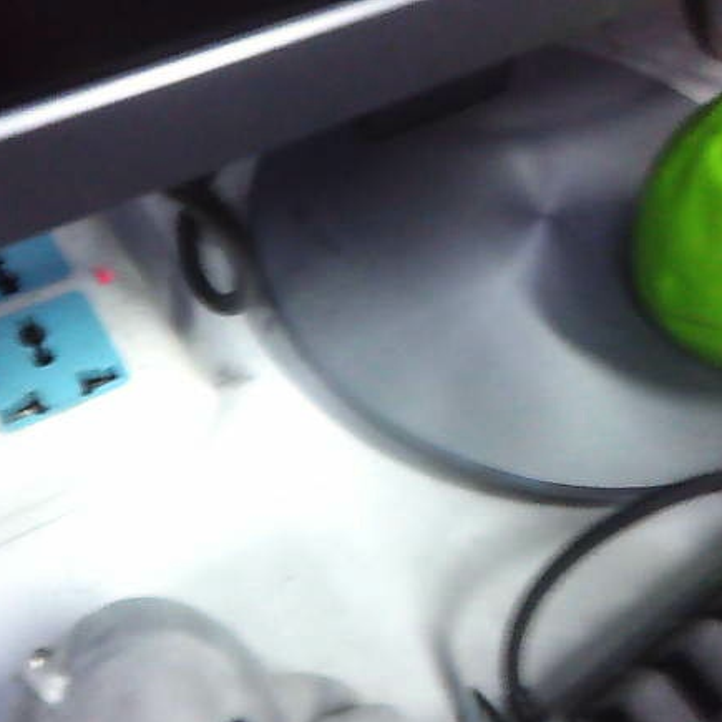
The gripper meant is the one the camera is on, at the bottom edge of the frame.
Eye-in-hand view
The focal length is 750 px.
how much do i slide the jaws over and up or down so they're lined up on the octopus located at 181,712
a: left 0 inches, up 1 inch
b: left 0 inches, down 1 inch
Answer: b
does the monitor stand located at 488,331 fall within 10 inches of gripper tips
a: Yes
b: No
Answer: a
